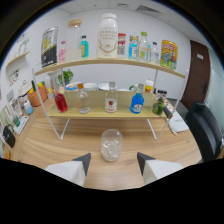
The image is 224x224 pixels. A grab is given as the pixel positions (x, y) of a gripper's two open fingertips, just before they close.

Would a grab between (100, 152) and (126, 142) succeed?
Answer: Yes

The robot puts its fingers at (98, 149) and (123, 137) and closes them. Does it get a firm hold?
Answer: Yes

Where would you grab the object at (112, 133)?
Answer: [[98, 141], [125, 143]]

